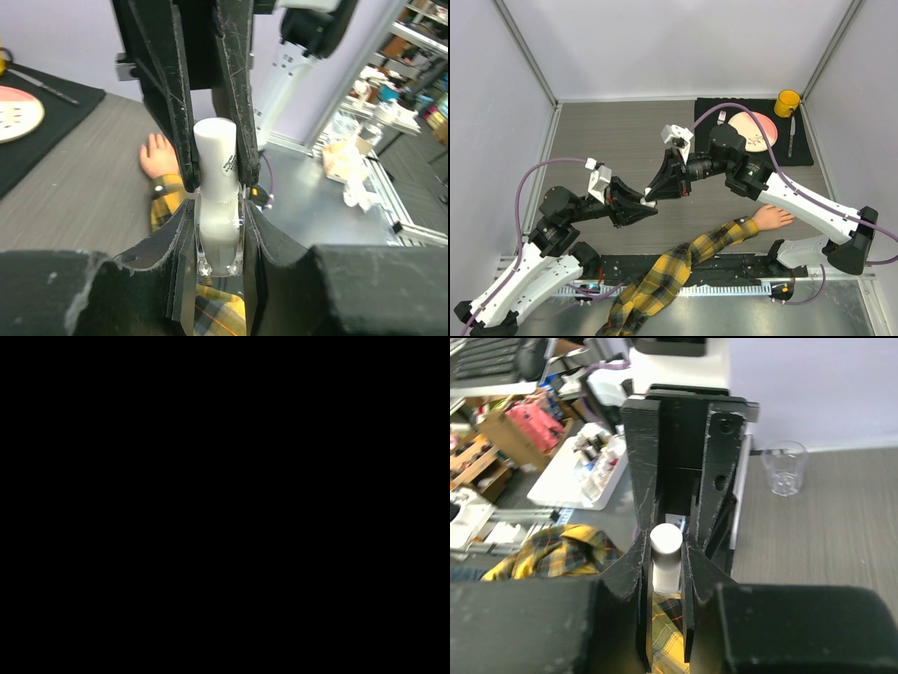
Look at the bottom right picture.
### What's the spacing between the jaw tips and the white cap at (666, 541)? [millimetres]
Approximately 22 mm

